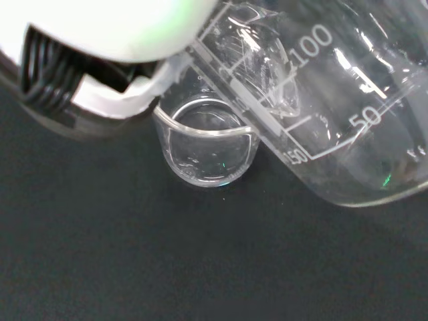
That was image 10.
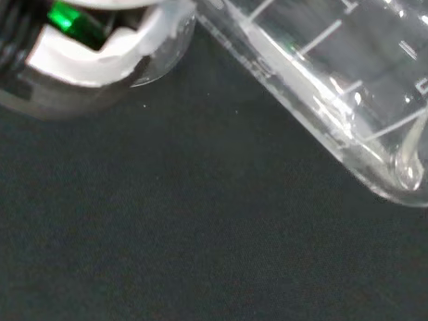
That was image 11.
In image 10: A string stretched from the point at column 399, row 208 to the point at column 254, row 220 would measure 96mm.
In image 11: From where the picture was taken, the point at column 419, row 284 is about 236mm away.
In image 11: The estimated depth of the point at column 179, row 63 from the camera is 244mm.
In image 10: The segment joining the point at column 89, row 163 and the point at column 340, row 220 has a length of 172mm.
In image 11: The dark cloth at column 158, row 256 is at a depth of 225mm.
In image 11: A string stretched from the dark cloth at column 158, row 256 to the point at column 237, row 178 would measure 45mm.
